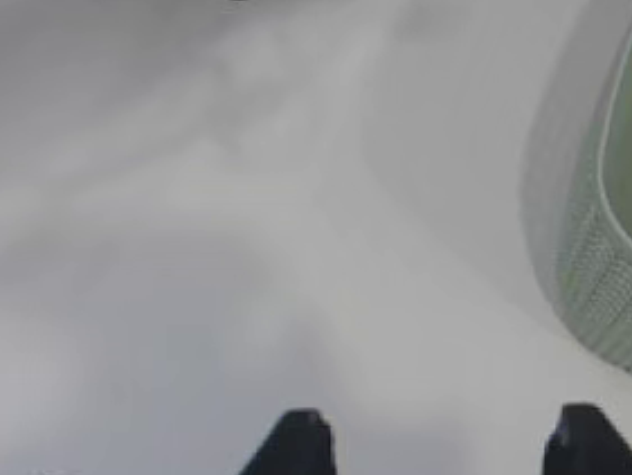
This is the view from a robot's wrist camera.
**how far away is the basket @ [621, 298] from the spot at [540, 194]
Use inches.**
Around 3.8in, point to point.

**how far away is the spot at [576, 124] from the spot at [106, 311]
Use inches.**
Around 8.3in, point to point.

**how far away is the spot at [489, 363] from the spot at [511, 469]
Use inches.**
Around 1.6in, point to point.

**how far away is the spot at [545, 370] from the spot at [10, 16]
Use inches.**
Around 10.1in, point to point.

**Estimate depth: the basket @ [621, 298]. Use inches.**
It's about 14.3in away.

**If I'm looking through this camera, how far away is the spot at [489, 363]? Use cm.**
The spot at [489, 363] sits about 41.1cm away.

